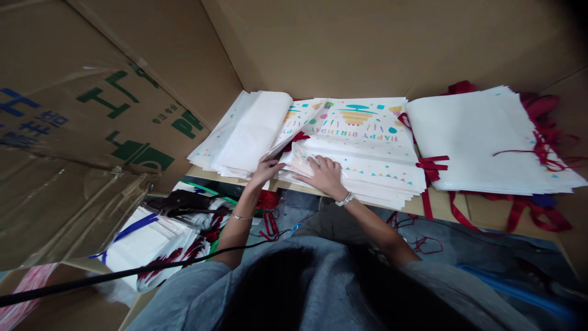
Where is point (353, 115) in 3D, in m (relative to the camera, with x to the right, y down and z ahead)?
(0.254, -0.283, 0.599)

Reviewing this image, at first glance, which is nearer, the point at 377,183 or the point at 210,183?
the point at 377,183

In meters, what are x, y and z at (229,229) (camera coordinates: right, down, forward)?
(-0.161, 0.212, 0.366)

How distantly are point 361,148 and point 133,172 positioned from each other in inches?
26.44

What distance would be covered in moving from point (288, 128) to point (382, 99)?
42.8 cm

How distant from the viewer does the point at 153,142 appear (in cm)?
42.0

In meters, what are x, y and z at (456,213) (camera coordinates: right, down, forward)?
(0.447, 0.170, 0.392)

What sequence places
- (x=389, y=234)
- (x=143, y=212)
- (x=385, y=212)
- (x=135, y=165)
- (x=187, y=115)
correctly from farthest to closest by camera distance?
(x=385, y=212) > (x=143, y=212) > (x=187, y=115) > (x=135, y=165) > (x=389, y=234)

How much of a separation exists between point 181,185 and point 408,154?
111.6 centimetres

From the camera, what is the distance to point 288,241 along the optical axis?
16.41 inches

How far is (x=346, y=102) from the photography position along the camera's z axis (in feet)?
2.067

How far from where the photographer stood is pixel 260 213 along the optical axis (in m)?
1.112

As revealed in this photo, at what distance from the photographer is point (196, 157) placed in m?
0.538

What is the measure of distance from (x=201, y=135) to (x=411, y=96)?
844mm

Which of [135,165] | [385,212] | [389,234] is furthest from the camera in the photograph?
[385,212]

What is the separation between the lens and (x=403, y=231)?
3.370ft

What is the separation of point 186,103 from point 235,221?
511mm

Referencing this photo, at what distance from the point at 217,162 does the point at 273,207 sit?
28.69 inches

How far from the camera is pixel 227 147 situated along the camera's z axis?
50.1 centimetres

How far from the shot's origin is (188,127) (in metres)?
0.504

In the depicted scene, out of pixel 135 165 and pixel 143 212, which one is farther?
pixel 143 212

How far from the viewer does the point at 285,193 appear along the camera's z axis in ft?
3.985

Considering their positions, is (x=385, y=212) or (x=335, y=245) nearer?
(x=335, y=245)
